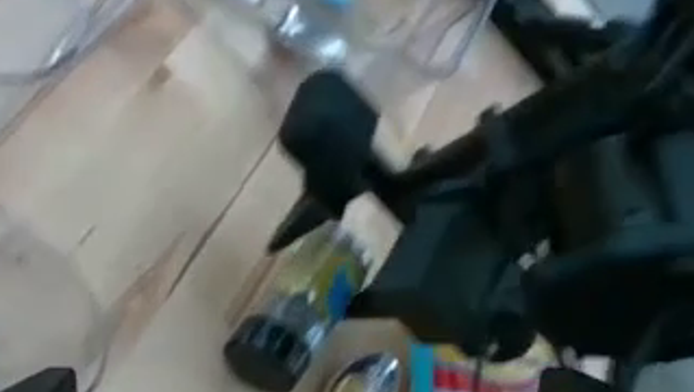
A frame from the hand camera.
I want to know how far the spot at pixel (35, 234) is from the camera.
34.2cm.
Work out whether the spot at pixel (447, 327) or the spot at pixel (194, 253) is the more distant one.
The spot at pixel (194, 253).
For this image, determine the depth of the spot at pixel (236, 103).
46.3cm.
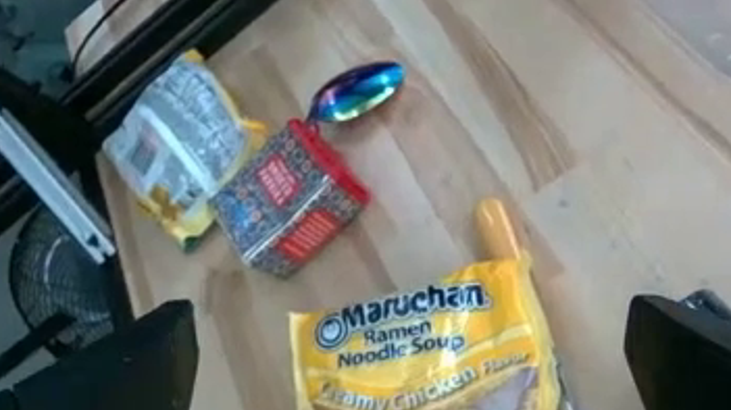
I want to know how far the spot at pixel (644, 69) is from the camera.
38.2cm.
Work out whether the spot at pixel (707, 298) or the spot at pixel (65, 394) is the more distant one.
The spot at pixel (707, 298).
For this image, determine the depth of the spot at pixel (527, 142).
40.0cm.
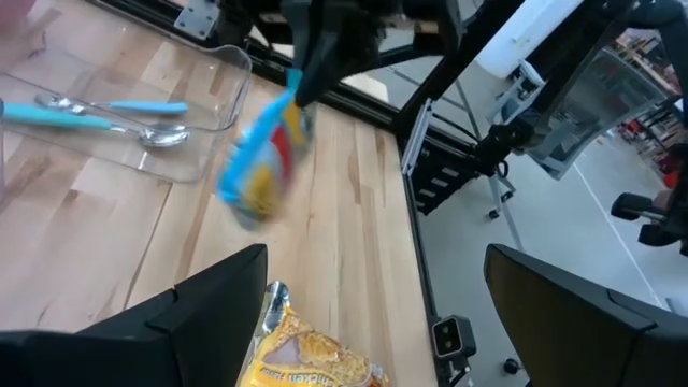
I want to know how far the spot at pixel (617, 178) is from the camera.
396.3cm.
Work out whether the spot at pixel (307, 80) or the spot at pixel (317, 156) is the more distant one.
The spot at pixel (317, 156).
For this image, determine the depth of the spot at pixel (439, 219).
212.6cm.
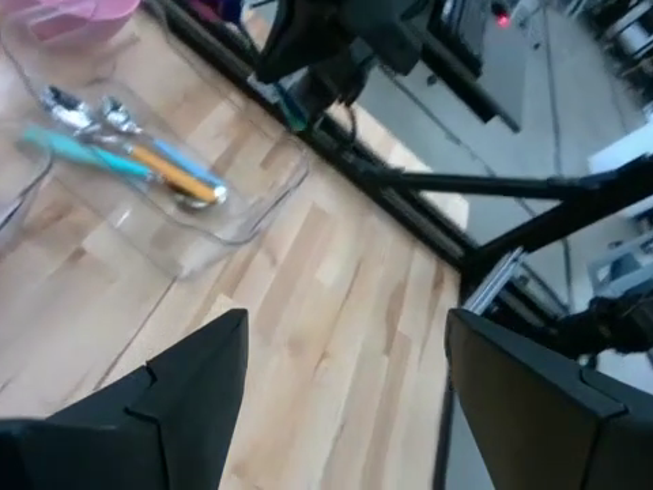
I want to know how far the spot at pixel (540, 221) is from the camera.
62.1cm.
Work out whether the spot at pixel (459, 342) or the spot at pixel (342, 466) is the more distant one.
The spot at pixel (342, 466).
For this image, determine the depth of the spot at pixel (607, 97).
546.3cm.
